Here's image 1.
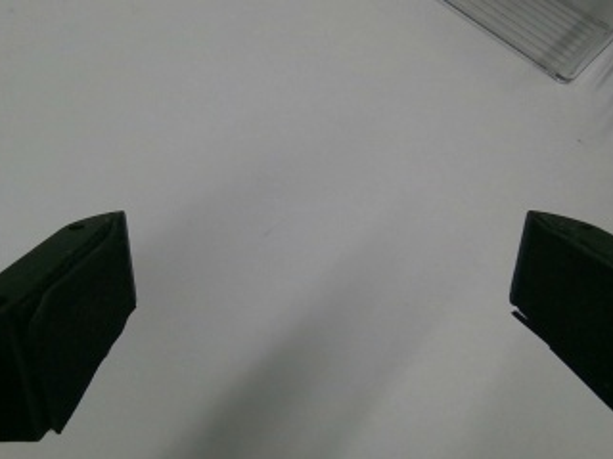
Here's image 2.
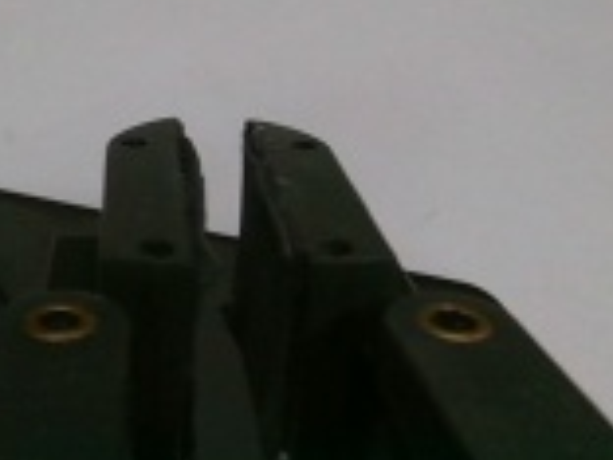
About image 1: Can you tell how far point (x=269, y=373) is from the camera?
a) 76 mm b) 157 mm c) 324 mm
b) 157 mm
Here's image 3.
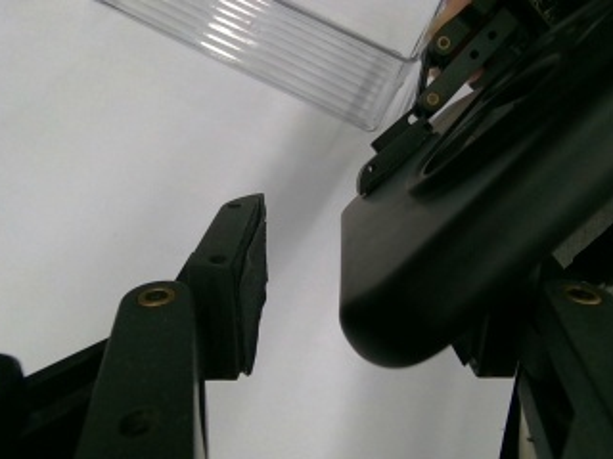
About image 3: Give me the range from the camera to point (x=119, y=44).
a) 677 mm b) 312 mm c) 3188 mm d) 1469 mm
b) 312 mm
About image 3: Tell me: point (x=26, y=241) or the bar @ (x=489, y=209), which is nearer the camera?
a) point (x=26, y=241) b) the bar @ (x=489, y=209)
b) the bar @ (x=489, y=209)
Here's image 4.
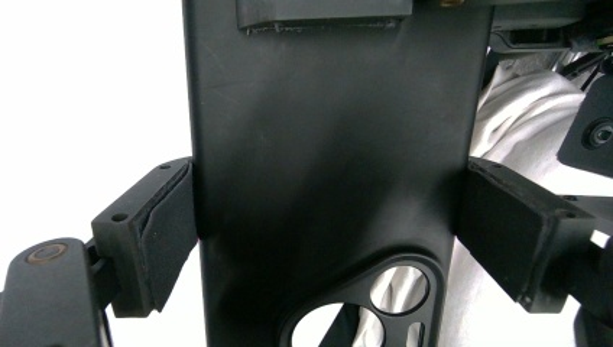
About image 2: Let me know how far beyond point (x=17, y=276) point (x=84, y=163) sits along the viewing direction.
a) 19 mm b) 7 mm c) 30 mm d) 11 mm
c) 30 mm
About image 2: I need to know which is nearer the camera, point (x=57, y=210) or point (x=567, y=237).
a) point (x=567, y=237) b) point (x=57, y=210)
b) point (x=57, y=210)
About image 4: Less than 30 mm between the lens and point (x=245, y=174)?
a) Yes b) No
b) No
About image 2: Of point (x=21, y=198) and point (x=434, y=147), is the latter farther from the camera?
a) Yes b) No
a) Yes
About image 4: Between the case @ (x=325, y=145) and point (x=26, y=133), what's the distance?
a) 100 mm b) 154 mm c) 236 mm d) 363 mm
b) 154 mm
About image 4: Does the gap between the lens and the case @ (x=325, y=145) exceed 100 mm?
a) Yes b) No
b) No
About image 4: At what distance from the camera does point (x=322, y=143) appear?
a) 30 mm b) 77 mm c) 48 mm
b) 77 mm
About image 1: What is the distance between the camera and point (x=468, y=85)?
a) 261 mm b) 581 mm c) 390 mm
a) 261 mm
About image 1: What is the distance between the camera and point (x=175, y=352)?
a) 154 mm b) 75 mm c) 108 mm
a) 154 mm
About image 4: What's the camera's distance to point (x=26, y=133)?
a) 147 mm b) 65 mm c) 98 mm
a) 147 mm
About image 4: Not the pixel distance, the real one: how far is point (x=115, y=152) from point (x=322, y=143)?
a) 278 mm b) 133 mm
b) 133 mm
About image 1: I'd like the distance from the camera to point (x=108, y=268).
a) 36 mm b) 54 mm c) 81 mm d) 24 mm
c) 81 mm
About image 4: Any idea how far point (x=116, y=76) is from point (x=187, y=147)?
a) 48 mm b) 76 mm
a) 48 mm
